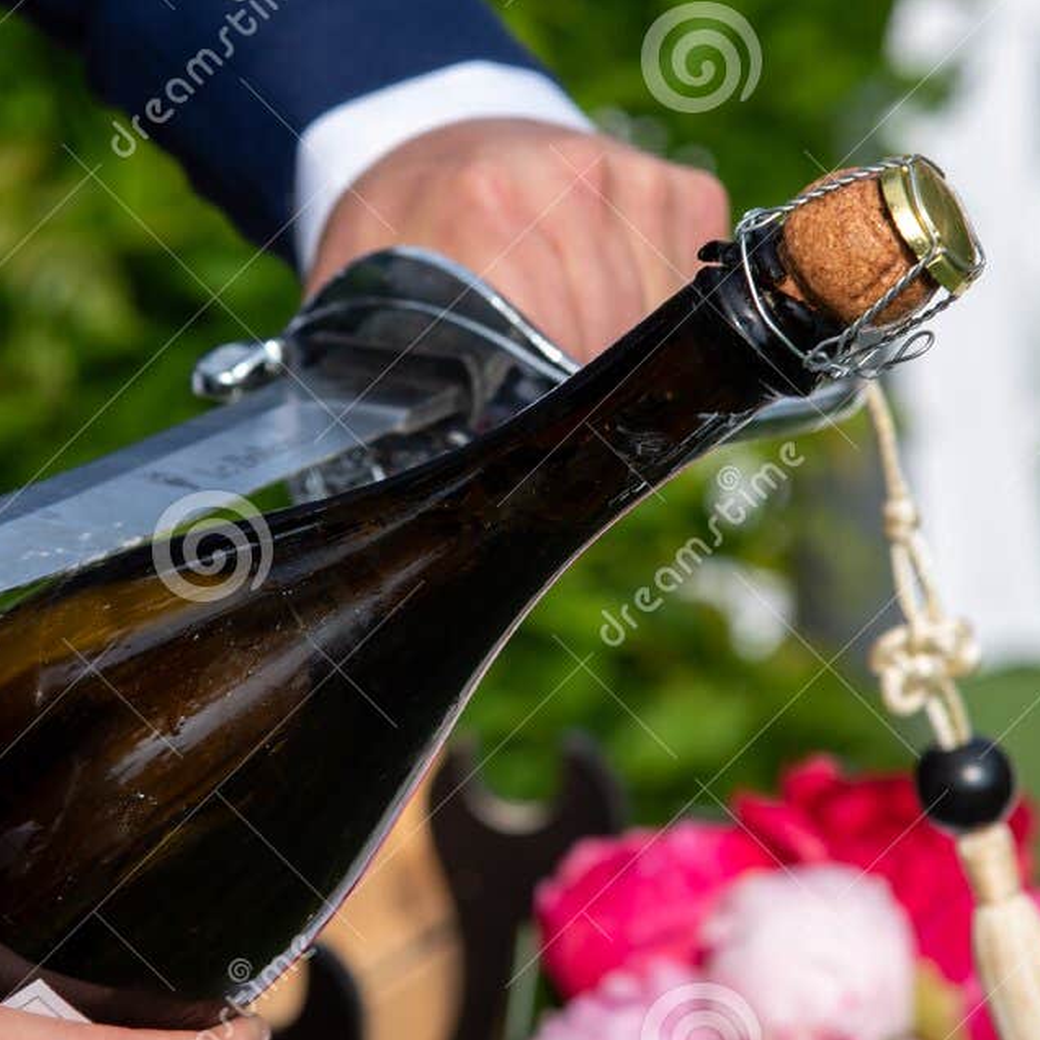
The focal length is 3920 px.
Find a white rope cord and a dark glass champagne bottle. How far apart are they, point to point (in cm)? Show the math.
White rope cord: pixel (919, 607), depth ≈ 94.9 cm
Dark glass champagne bottle: pixel (309, 654), depth ≈ 91.4 cm
Gap in the image plane ≈ 14.6 cm
Depth gap = 94.9 - 91.4 = 3.5 cm
Total distance = sqrt(gap in the image plane^2 + depth gap^2) = sqrt(14.6^2 + 3.5^2) = 15.0 cm
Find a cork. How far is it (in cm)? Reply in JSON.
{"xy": [880, 244], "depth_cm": 79.6}
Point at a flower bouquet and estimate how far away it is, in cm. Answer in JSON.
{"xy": [823, 978], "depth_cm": 111.5}
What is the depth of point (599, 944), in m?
1.17
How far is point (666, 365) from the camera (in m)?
0.84
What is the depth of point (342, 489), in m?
0.92
